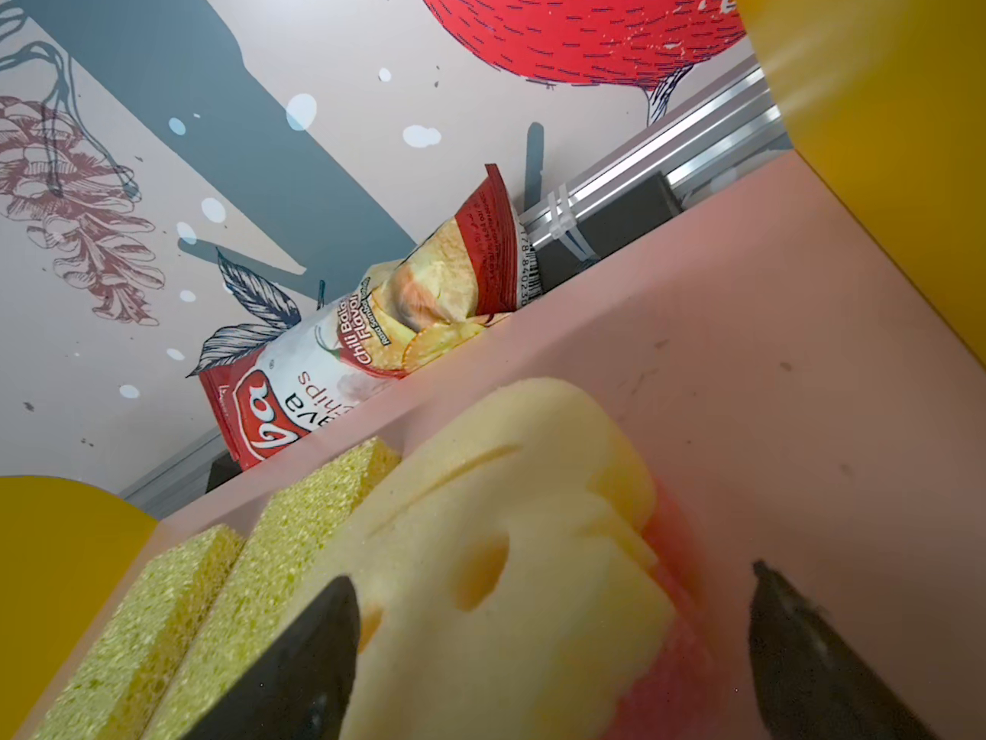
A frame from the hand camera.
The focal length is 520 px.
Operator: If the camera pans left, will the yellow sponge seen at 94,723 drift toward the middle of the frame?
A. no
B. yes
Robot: B
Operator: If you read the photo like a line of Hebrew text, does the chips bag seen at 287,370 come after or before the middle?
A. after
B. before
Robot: A
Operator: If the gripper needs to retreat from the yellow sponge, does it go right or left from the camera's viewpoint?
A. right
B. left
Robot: A
